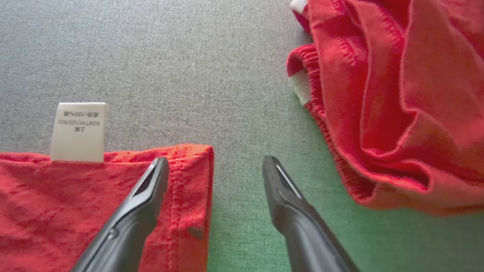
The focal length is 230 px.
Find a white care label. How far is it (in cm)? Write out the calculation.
Location: (78, 131)
Edge pixels: (52, 130), (104, 133)
Span in the image = √((104 − 52)² + (133 − 130)²) = 52 px
True span ≈ 3.0 cm
Distance from the camera = focal length × true span ÷ span in the image = 230 × 3.0 ÷ 52 = 13.3 cm
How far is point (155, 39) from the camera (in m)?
0.157
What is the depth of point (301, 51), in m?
0.120
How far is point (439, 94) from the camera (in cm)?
8.6
